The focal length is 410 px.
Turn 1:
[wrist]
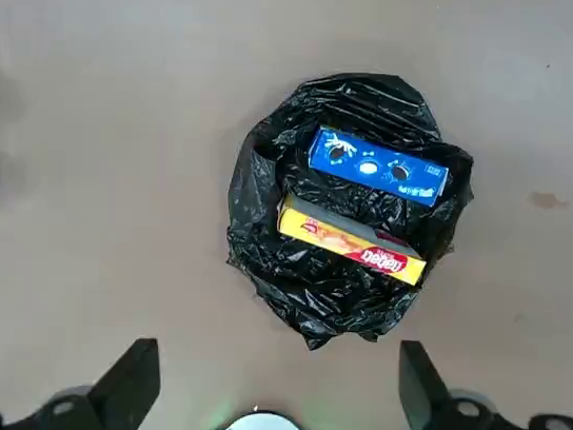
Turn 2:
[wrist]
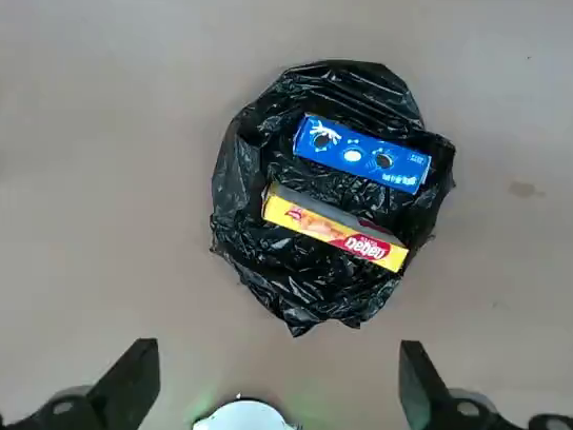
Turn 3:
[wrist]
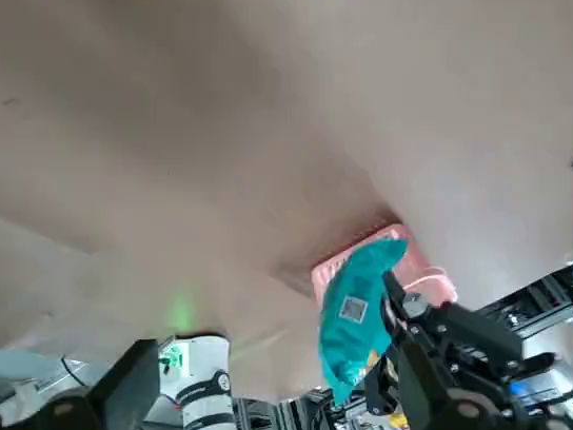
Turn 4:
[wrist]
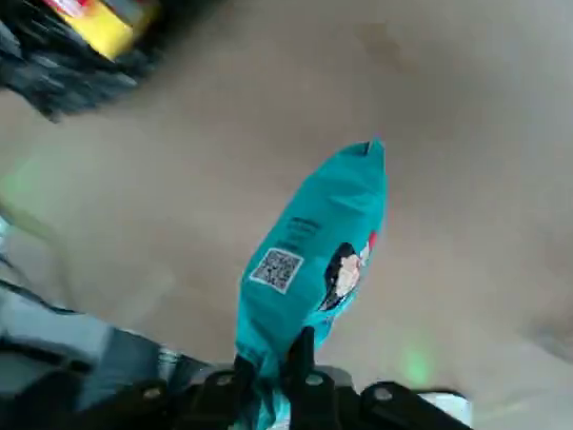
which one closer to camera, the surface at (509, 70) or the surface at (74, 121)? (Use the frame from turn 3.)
surface at (74, 121)
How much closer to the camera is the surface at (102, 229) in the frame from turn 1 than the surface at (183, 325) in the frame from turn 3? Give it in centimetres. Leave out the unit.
31.6
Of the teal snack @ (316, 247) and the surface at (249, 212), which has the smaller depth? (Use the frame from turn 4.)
teal snack @ (316, 247)
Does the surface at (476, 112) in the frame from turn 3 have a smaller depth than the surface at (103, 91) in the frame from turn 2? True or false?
False
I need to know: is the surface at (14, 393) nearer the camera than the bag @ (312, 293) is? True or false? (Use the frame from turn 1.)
False
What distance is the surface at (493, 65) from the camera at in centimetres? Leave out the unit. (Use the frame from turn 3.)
59.4
